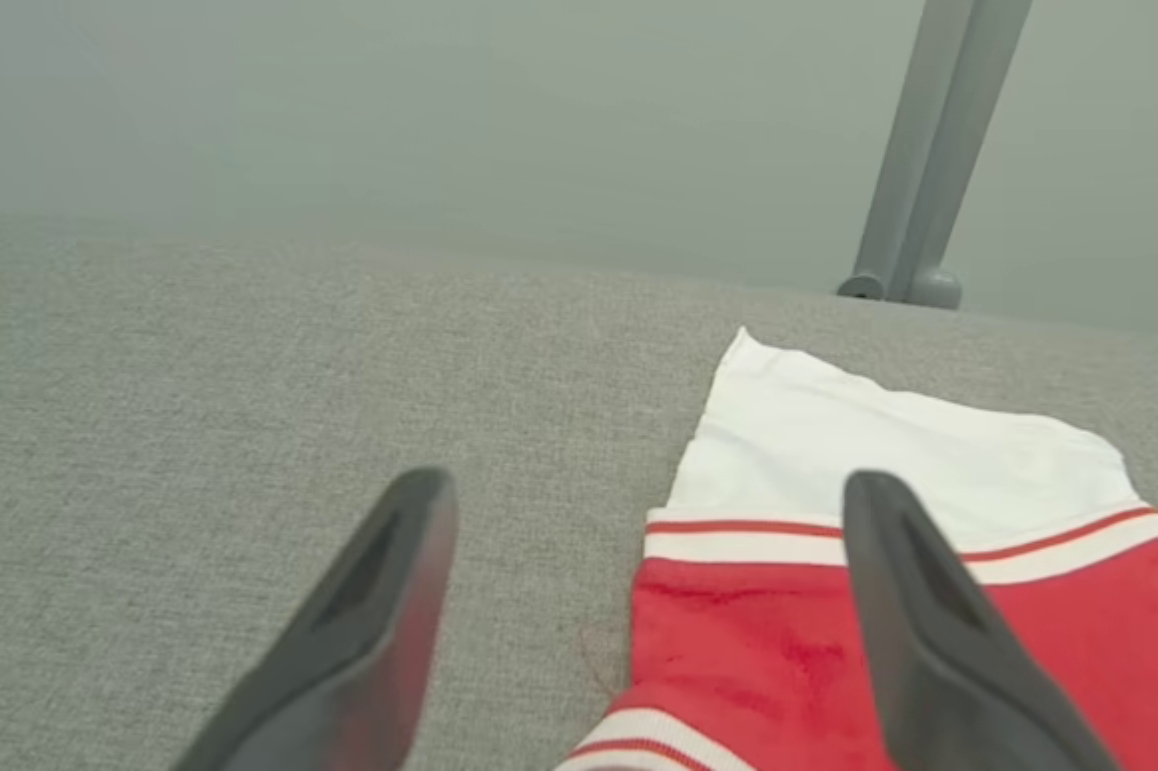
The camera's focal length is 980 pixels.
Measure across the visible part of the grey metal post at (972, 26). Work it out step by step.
Physical span ≈ 6.7 cm
Edges: (922, 12), (1017, 39)
Apparent span = sqrt((1017 - 922)^2 + (39 - 12)^2) = 99 px
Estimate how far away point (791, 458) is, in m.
0.30
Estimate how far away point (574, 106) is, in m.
0.66
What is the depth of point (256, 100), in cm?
66.5
